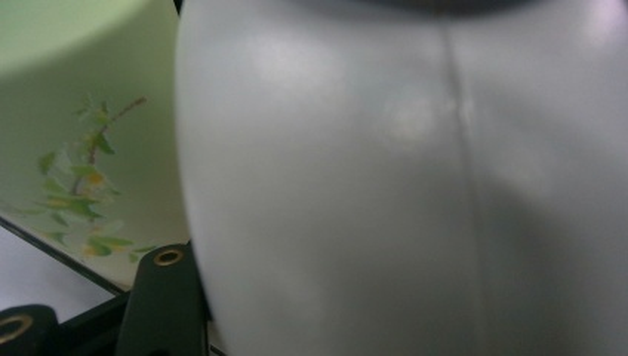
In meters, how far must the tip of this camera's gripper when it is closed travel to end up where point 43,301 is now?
0.23

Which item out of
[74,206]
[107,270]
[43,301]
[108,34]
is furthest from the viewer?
[43,301]

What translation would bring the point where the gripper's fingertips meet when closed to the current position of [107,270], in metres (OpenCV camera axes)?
(-0.092, 0.031, 0.017)

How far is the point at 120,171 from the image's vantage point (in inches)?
3.52

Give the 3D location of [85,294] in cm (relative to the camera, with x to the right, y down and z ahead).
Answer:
(-15.3, 7.9, 21.5)

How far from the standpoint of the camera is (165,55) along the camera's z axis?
8.5cm

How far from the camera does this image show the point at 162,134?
0.306ft

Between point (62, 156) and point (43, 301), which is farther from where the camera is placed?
point (43, 301)

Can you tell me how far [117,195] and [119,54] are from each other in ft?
0.14

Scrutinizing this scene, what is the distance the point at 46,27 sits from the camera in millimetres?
65

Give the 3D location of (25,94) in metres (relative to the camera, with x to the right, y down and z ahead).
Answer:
(-0.058, -0.017, 0.065)

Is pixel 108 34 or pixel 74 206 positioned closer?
pixel 108 34

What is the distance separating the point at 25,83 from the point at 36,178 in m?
0.03

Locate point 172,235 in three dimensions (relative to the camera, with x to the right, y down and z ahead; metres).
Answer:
(-0.043, 0.018, 0.098)

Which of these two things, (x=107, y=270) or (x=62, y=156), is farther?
(x=107, y=270)

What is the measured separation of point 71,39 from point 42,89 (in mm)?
12

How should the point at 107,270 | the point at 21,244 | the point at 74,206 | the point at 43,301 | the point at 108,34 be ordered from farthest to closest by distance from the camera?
the point at 21,244, the point at 43,301, the point at 107,270, the point at 74,206, the point at 108,34

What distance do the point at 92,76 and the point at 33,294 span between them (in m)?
0.22

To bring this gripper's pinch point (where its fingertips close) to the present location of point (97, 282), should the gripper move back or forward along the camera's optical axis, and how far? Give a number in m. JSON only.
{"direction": "forward", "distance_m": 0.029}

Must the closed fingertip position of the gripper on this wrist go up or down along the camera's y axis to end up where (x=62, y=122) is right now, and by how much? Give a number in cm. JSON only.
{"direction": "up", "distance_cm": 1.9}

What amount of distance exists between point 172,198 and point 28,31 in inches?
1.91

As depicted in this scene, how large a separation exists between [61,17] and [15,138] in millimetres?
28

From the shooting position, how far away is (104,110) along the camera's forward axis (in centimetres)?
7.7

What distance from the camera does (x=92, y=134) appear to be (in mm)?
78

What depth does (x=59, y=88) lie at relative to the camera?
6.7cm

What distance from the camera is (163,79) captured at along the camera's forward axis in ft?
0.28

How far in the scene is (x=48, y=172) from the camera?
7.9 cm
